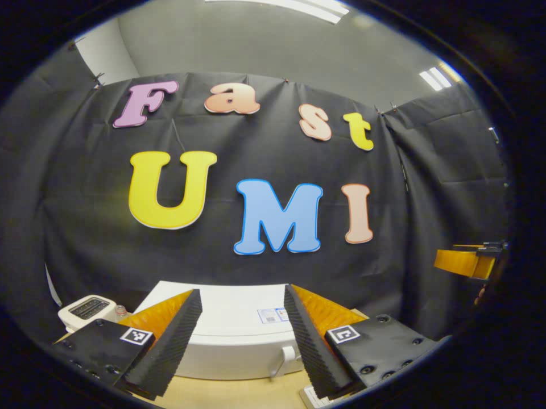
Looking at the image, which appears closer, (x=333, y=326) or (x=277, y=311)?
(x=333, y=326)

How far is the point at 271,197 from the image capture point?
2.244 feet

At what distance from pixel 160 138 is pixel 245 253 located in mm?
622

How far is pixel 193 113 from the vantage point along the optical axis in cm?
64.9

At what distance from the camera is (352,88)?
1.186m

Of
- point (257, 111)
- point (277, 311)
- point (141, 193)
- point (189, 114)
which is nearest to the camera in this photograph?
point (277, 311)

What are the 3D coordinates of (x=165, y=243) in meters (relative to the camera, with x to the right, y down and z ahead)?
(-0.364, 0.156, 0.529)

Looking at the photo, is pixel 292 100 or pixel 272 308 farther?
pixel 292 100

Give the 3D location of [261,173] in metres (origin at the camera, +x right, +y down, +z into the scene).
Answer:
(-0.043, -0.136, 0.691)

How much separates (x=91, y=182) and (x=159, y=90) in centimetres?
64.1

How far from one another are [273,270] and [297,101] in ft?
3.038

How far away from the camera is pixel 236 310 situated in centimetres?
35.5

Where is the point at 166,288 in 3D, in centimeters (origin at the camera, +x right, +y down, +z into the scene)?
(-29.6, 27.9, 40.5)

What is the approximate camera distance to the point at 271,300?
423 millimetres

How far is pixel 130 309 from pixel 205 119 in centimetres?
97.5

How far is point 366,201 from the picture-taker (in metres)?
0.827

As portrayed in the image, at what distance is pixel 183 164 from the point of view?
23.91 inches

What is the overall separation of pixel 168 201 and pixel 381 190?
1023 mm

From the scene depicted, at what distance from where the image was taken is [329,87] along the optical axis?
1.115 metres

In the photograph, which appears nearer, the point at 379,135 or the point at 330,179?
the point at 330,179

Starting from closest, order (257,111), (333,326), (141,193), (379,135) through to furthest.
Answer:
(333,326), (141,193), (257,111), (379,135)

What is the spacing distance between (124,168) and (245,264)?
24.81 inches

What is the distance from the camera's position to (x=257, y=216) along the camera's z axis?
0.656m
